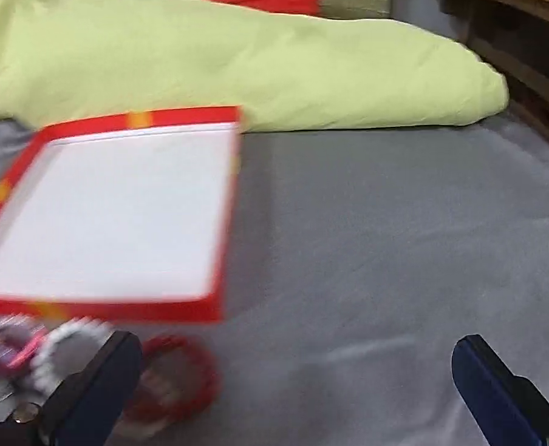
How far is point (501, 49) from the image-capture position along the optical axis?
32.02 inches

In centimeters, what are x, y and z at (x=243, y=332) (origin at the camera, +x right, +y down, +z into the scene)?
(-2.0, 7.0, 23.3)

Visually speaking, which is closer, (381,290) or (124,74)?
(381,290)

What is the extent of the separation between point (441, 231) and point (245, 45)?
296 millimetres

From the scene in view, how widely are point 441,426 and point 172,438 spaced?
154mm

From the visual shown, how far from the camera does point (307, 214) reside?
31.9 cm

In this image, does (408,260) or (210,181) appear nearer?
(408,260)

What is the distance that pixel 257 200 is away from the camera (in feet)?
1.093

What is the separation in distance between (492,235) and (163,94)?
0.382 metres

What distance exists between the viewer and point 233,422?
0.615 feet

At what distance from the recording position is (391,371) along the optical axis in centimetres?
20.8

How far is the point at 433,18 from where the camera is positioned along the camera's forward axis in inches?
34.67

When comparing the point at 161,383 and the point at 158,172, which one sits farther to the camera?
the point at 158,172

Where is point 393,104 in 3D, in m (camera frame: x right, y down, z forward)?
(0.136, -0.138, 0.401)

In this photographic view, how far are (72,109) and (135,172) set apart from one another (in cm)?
14.9

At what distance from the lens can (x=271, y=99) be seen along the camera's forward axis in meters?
0.404

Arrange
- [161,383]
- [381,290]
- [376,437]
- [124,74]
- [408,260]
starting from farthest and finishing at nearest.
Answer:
[124,74] → [408,260] → [381,290] → [161,383] → [376,437]

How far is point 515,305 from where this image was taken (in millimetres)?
241

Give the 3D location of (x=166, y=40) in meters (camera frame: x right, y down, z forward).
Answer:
(-0.128, -0.212, 0.385)

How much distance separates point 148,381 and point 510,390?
19.8cm

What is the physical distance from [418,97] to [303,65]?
0.460ft

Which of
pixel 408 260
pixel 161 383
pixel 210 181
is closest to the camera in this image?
pixel 161 383

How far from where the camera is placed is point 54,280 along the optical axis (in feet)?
0.854
